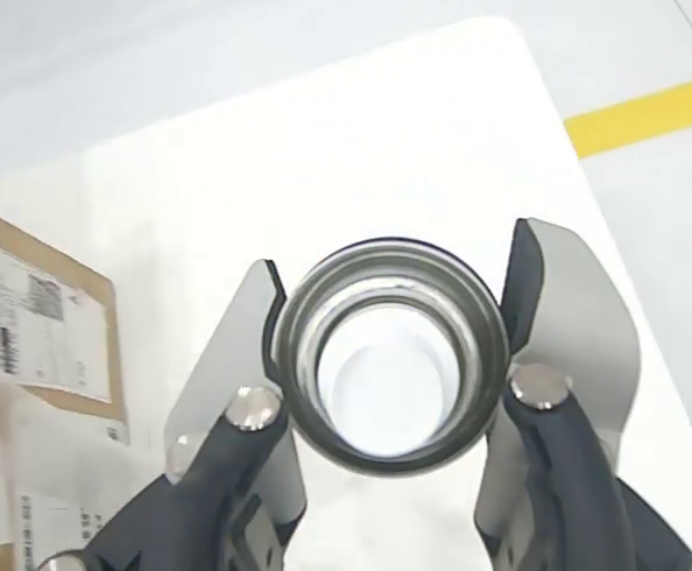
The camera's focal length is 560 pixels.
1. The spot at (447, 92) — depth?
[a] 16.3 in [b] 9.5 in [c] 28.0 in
a
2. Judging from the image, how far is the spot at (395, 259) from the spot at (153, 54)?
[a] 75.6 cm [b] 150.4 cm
b
